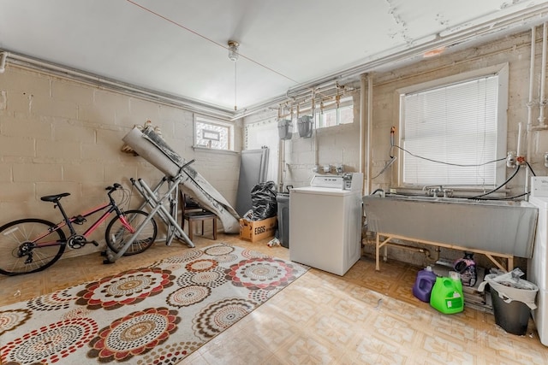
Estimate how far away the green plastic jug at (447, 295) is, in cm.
188.8
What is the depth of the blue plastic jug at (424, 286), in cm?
208.4
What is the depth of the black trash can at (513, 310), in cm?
162.2
